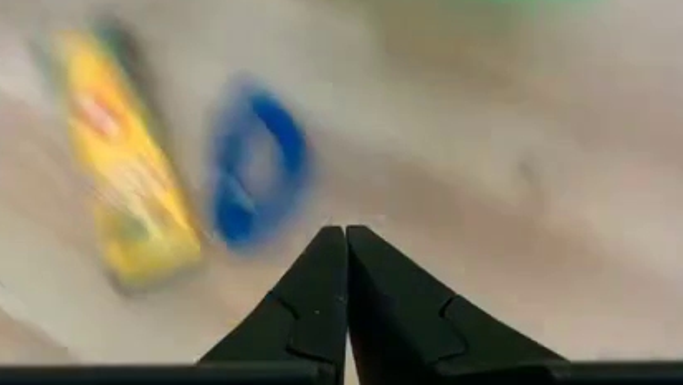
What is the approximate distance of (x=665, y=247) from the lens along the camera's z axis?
0.19 metres

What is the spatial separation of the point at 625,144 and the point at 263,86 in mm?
133

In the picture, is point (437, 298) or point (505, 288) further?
point (505, 288)

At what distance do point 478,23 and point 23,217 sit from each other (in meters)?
0.21

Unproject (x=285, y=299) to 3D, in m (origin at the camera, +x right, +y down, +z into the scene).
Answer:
(-0.008, 0.015, 0.074)

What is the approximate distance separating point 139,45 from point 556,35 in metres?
0.16

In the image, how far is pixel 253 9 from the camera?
210 millimetres

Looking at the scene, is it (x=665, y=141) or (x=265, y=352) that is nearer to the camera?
(x=265, y=352)

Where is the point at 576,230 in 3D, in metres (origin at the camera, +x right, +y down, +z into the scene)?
(0.083, 0.013, 0.197)

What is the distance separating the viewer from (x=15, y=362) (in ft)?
0.77

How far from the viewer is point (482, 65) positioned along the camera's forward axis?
198mm

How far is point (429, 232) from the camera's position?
0.671 feet

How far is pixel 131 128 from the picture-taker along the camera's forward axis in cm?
20.3

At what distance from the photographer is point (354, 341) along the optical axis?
9.3 cm

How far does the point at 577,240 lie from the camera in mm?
197

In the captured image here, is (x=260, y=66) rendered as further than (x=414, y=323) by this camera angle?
Yes

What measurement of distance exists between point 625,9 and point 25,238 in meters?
0.26

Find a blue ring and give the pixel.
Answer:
(257, 182)
